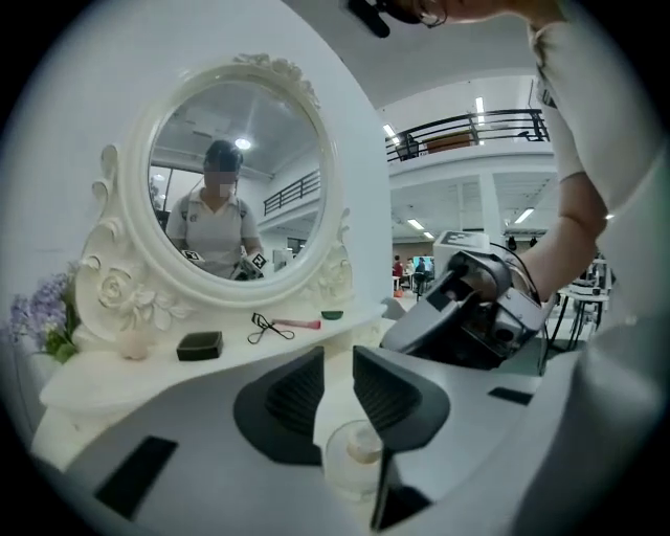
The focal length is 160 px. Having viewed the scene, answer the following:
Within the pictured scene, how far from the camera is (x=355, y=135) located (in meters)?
0.572

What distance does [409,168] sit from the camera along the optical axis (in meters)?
2.281

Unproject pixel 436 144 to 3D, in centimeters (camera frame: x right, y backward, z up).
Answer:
(182.3, -214.2, 226.8)

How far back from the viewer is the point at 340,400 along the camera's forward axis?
217 mm

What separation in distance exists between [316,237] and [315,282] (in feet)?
0.412

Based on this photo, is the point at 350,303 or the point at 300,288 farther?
the point at 350,303

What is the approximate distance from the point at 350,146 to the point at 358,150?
2.89 inches

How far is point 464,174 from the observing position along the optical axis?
5.808 ft

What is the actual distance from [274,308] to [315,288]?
0.125 metres

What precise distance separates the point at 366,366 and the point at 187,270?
27.8cm

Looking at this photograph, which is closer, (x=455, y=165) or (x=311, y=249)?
(x=311, y=249)

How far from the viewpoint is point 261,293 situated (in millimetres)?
290

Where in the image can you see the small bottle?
[355, 453]

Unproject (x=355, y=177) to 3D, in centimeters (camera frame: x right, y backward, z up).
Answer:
(7.7, -56.6, 36.1)

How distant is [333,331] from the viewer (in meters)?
0.305

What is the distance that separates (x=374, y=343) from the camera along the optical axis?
42.3 centimetres

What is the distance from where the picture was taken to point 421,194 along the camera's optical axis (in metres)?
2.763

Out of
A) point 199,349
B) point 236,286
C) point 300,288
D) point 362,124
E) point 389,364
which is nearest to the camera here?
point 389,364

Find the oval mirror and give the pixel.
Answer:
(236,179)
